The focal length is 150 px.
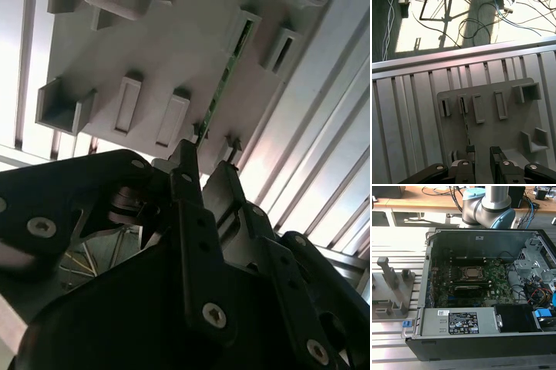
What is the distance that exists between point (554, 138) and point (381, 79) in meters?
0.391

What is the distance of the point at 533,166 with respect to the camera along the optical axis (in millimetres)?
106

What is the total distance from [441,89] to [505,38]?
1.010 m

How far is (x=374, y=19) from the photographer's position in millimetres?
1210

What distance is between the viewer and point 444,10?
3.905 feet

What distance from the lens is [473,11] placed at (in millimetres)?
1180

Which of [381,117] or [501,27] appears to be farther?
[501,27]

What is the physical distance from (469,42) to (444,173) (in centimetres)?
116.2

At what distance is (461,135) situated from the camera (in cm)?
31.2

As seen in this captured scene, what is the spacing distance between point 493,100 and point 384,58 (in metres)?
1.143

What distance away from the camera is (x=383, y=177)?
1.051 feet

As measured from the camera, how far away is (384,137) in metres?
0.324

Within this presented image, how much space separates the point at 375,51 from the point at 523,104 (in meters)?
1.247

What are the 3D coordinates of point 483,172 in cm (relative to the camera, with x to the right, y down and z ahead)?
(3.9, 16.8, 30.8)

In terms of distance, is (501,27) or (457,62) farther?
(501,27)

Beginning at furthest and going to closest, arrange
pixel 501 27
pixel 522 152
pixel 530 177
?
1. pixel 501 27
2. pixel 522 152
3. pixel 530 177

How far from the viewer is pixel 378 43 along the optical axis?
1.204m

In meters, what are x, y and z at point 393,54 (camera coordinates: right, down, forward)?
(-0.538, -0.283, 1.195)

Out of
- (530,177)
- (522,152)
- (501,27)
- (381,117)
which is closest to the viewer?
(530,177)

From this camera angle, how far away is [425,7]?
119.6 centimetres

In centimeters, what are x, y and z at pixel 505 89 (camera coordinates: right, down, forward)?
(8.7, -0.6, 31.2)

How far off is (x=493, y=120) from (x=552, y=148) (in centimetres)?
14.1

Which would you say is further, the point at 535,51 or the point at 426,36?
the point at 426,36
